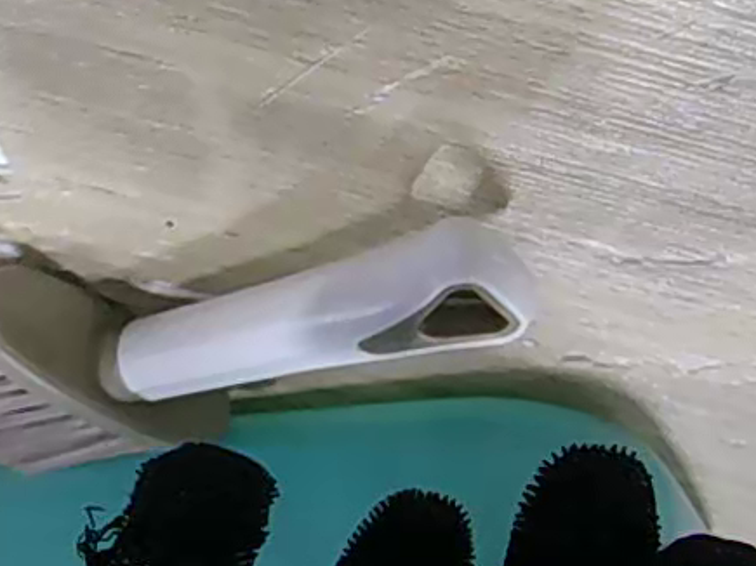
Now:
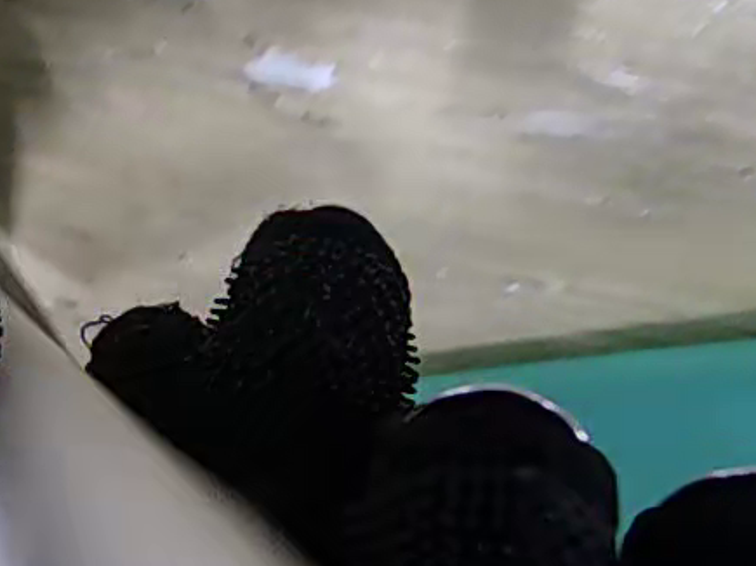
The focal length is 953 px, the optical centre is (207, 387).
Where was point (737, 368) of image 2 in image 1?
[323, 436]
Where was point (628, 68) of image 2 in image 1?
[199, 263]
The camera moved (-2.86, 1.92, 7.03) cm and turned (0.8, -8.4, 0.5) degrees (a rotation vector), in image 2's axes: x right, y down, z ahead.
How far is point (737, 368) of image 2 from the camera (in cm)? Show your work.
Match in image 1: (323, 436)
Lens distortion: small
Corrected for the turn = (323, 436) rotated by (-0.8, 8.4, -0.5) degrees = (469, 449)
Disparity in x = 469 - 737 = -268 px
Pixels from centre = 469 - 207 = 262 px
Depth = (focal length × move right - pixels from centre × move ahead) / disparity = (953 × (-2.86) - 262 × 7.03) / (-268) = (-2725.58 - 1841.86) / (-268) = -4567.44 / (-268) = 17.0 cm
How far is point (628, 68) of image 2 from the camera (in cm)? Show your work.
Match in image 1: (199, 263)
Lens distortion: small
Corrected for the turn = (199, 263) rotated by (-0.8, 8.4, -0.5) degrees = (338, 275)
Disparity in x = 338 - 628 = -290 px
Pixels from centre = 338 - 207 = 131 px
Depth = (focal length × move right - pixels from centre × move ahead) / disparity = (953 × (-2.86) - 131 × 7.03) / (-290) = (-2725.58 - 920.93) / (-290) = -3646.51 / (-290) = 12.6 cm
